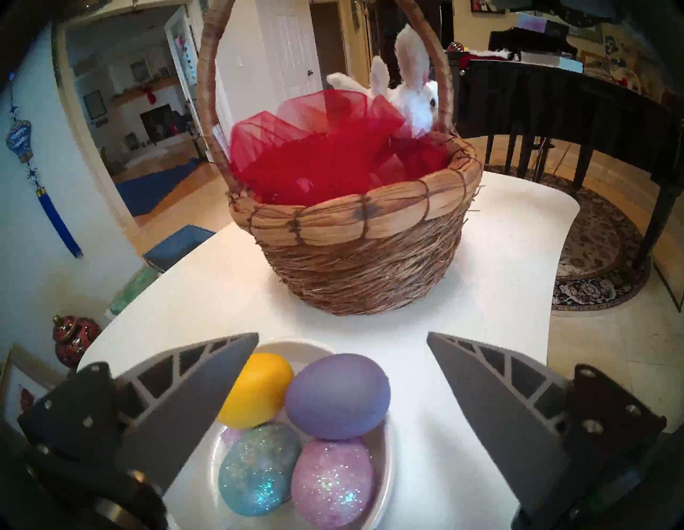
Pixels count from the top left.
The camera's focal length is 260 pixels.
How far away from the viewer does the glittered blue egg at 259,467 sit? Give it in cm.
~11.8 cm

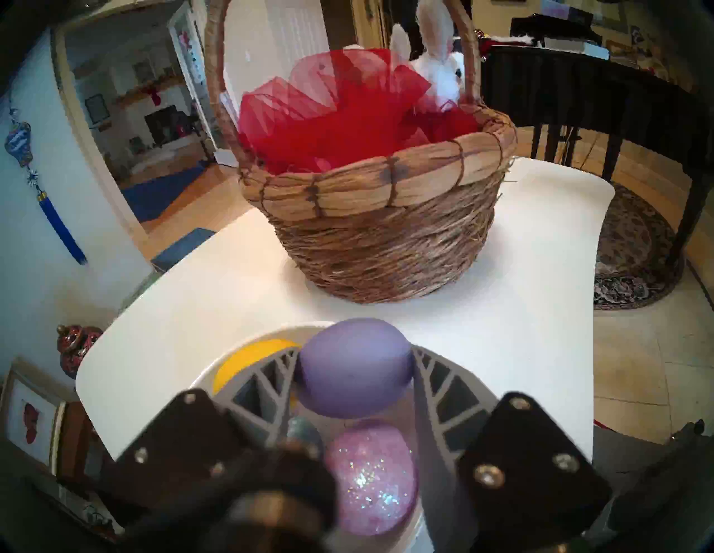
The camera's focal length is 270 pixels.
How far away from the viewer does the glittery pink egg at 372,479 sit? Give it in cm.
~9.5 cm

